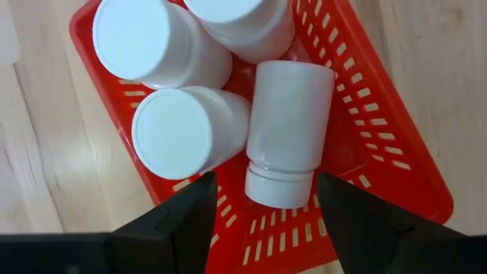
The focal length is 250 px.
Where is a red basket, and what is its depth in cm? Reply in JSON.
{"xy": [379, 133], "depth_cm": 11.7}
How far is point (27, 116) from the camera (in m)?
0.232
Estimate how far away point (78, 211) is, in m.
0.228
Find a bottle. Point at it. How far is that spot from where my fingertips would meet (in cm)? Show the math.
Where the fingertips would meet: at (268, 182), depth: about 11.0 cm
Bottle: at (293, 93), depth: about 11.1 cm
Forward = object depth - fingertip depth = 11.1 - 11.0 = 0.1 cm
Right of the fingertips: about 1.1 cm
Down from the fingertips: about -4.0 cm
Straight-line distance = sqrt(forward^2 + right^2 + down^2) = sqrt(0.1^2 + 1.1^2 + (-4.0)^2) = 4.1 cm
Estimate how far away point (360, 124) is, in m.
0.132
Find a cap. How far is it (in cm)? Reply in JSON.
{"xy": [284, 190], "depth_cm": 12.1}
